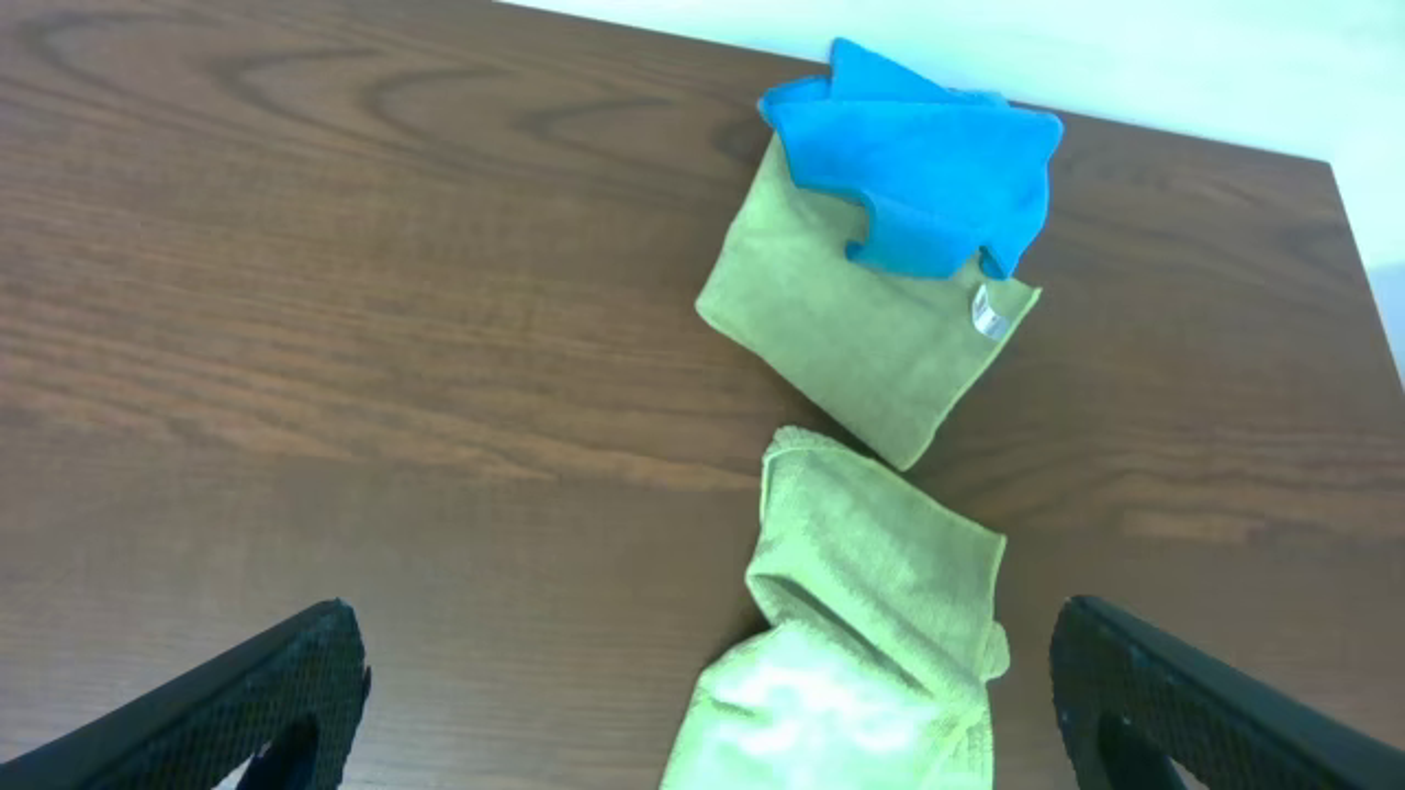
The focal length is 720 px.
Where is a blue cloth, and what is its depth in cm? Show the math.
Pixel: (909, 145)
Edges: (768, 120), (1042, 220)
Size in the image = √((1042 − 768)² + (220 − 120)²) = 292 px
Actual size ≈ 20.5 cm
Distance from the camera = focal length × actual size / size in the image = 720 × 20.5 / 292 = 50.5 cm
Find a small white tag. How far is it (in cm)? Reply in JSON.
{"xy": [993, 325], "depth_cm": 48.8}
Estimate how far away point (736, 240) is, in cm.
46.1
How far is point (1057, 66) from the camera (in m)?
0.555
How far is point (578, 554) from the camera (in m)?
0.397
